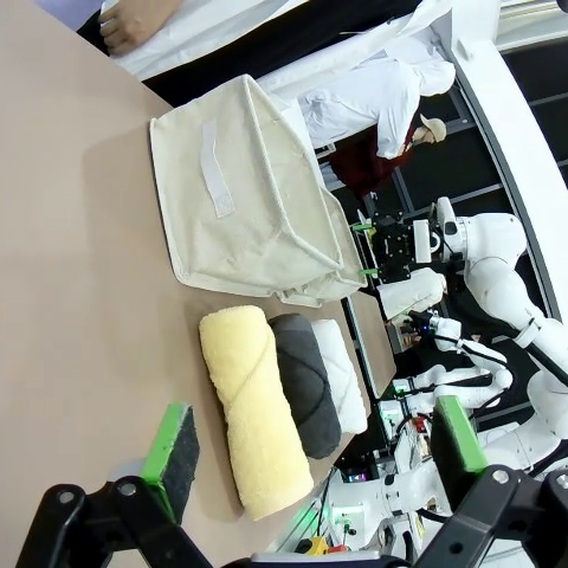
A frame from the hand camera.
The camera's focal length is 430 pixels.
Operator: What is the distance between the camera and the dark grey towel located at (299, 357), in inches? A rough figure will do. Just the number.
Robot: 23
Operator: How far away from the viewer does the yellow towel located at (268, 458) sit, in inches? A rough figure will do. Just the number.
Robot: 16
